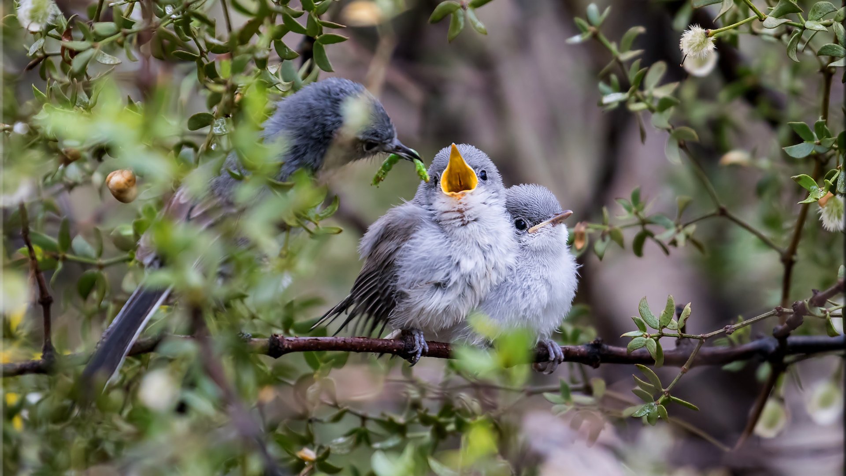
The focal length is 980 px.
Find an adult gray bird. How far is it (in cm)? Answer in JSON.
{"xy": [303, 144], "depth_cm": 25.7}
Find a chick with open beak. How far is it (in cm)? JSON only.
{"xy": [435, 252], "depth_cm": 23.7}
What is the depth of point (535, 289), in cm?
23.7
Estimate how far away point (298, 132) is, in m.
0.26
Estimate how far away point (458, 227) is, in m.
0.24
